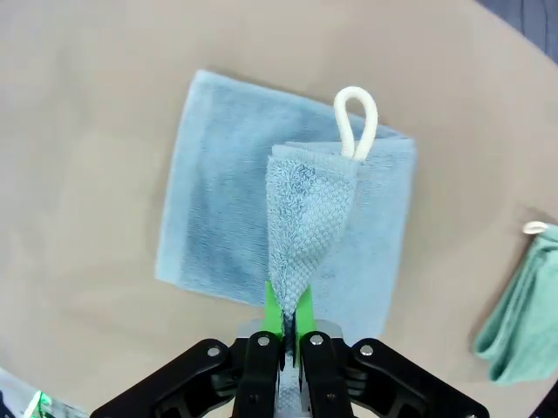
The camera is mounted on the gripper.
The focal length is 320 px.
closer: the surface at column 306, row 227 or the surface at column 506, row 165: the surface at column 306, row 227
farthest of the surface at column 403, row 306 and the surface at column 61, row 111: the surface at column 403, row 306
camera depth of the surface at column 64, row 240: 24.7 centimeters
nearer item, the surface at column 180, row 53 vs the surface at column 280, row 297: the surface at column 280, row 297
